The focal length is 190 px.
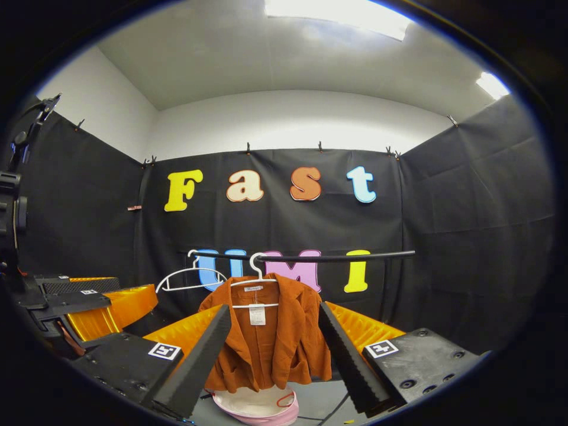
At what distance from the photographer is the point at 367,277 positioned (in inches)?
39.27

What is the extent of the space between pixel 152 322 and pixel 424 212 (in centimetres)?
200.4

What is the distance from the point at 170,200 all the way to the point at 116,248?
0.52 m

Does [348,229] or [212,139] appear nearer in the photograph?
[348,229]

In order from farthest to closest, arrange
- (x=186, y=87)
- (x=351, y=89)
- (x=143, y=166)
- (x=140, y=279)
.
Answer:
(x=351, y=89) → (x=186, y=87) → (x=143, y=166) → (x=140, y=279)

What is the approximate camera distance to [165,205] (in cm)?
105.6

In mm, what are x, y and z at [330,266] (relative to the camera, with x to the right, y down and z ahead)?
(267, 342, 1011)

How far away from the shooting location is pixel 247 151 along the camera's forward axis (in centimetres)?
119.2

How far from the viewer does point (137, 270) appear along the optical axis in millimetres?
907

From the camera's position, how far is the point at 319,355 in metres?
0.46

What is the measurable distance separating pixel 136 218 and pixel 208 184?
0.59m

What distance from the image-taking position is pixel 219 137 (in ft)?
4.99

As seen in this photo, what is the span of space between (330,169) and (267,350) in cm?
114.9

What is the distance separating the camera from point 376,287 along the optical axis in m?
0.98

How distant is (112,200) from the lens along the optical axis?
2.654ft

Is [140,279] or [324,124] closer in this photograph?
[140,279]

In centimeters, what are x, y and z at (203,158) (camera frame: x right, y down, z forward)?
(-53.8, -42.2, 115.3)

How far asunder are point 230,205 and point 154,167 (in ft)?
2.35

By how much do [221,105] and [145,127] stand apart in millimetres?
904

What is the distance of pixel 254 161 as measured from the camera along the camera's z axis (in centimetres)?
117.5

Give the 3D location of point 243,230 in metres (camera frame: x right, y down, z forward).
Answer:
(-0.232, 0.114, 1.061)

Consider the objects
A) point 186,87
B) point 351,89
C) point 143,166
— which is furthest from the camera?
point 351,89

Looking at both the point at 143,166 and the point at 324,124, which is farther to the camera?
the point at 324,124
